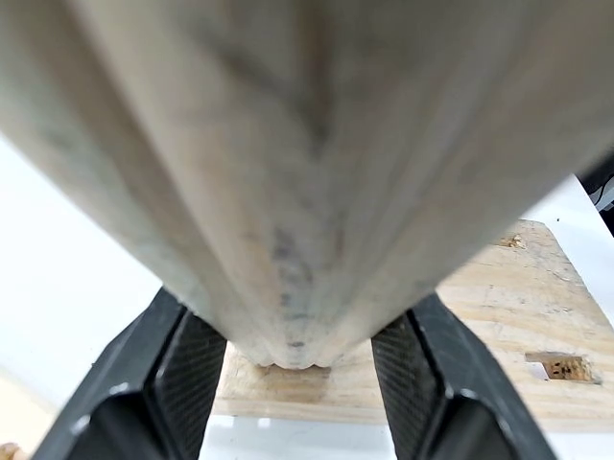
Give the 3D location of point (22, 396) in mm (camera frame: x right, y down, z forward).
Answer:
(-109, 58, 109)

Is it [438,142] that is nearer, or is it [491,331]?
[438,142]

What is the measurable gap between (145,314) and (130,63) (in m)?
0.051

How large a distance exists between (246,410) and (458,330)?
7.4 cm

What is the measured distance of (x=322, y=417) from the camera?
10.0 cm

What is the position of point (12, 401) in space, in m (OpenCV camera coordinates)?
(-0.109, 0.058, 0.105)

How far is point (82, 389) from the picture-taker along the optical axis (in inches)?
2.15

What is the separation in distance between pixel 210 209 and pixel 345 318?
0.039 meters

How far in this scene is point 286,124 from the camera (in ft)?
0.100

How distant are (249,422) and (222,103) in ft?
0.329

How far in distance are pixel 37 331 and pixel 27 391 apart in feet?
0.088

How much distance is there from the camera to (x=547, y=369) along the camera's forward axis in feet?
0.368

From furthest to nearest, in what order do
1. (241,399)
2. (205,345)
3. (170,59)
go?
(241,399), (205,345), (170,59)

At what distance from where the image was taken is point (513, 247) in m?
0.152

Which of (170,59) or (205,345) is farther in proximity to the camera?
(205,345)

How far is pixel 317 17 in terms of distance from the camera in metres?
0.026

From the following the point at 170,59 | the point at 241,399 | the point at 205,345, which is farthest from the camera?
the point at 241,399

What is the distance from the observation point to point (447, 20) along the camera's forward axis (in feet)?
0.086

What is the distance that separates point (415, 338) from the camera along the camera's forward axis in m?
0.060

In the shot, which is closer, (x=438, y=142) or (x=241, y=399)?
(x=438, y=142)

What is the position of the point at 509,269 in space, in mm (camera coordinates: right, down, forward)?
(97, 12, 140)

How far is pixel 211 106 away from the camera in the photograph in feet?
0.097

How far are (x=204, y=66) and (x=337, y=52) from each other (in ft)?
0.041
